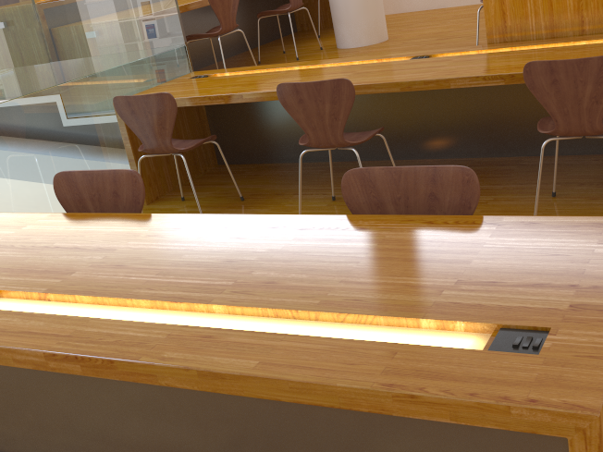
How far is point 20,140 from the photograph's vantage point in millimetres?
4198

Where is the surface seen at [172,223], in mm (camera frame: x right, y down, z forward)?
(-363, -8, 2345)

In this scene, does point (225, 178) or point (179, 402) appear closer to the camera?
point (179, 402)

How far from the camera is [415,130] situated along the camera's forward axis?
14.9 ft

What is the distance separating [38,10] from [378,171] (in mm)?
4053

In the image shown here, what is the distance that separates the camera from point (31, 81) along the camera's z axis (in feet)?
18.9

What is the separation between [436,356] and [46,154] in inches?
133

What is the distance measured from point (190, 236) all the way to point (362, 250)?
545 mm

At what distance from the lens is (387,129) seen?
4.64m

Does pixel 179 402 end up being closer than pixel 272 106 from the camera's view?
Yes

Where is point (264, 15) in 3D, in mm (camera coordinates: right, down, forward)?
(-290, -1691, 6601)

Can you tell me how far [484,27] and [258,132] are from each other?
2338 mm

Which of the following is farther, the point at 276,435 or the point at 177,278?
the point at 177,278

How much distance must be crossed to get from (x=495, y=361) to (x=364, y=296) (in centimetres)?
39

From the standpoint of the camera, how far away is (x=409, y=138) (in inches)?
181

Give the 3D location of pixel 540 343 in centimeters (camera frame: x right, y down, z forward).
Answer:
(40, 20, 136)

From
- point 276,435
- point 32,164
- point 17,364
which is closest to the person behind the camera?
point 276,435

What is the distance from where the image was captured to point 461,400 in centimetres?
125

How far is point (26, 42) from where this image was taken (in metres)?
5.65

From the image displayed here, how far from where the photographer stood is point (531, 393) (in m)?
1.22

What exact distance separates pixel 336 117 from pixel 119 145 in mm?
1621

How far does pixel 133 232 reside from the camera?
2332 mm

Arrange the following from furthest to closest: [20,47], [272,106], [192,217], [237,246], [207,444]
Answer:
[20,47], [272,106], [192,217], [237,246], [207,444]
